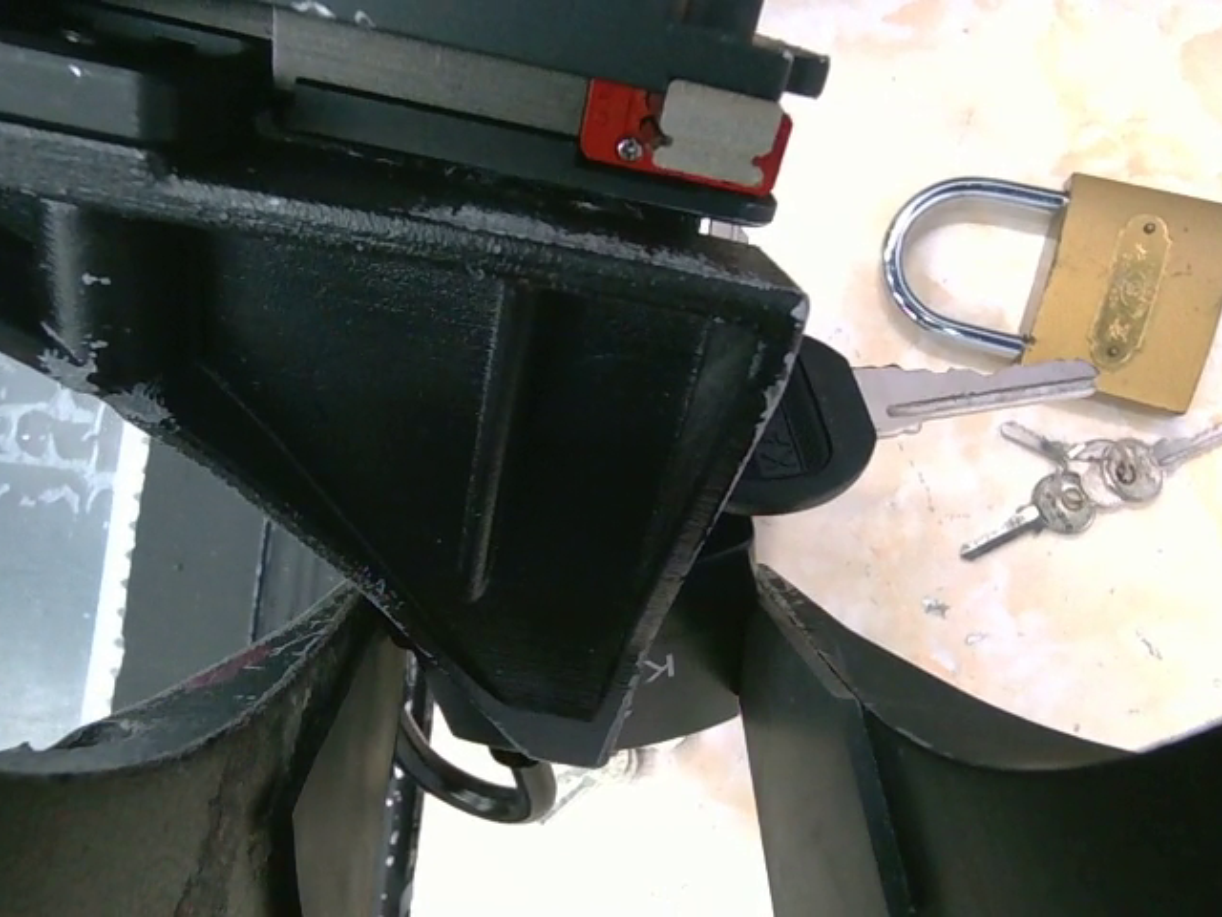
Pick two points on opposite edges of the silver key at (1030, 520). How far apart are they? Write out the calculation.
True span ~ 4.3 cm
Edges: (960, 556), (1085, 493)
Span in the image = sqrt((1085 - 960)**2 + (556 - 493)**2) = 140 px
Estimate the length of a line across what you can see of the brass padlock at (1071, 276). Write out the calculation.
True span ~ 9.9 cm
Edges: (890, 231), (1218, 313)
Span in the image = sqrt((1218 - 890)**2 + (313 - 231)**2) = 338 px
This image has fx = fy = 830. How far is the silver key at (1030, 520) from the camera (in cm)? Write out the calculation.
Depth = focal length * true span / span in the image = 830 * 4.3 / 140 = 25.5 cm
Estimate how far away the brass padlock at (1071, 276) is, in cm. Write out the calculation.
Depth = focal length * true span / span in the image = 830 * 9.9 / 338 = 24.3 cm
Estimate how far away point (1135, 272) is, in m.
0.25
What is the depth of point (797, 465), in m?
0.14
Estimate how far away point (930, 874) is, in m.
0.06
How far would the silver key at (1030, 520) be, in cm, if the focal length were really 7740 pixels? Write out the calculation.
Depth = focal length * true span / span in the image = 7740 * 4.3 / 140 = 237.7 cm
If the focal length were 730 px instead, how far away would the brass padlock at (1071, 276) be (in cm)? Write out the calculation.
Depth = focal length * true span / span in the image = 730 * 9.9 / 338 = 21.4 cm
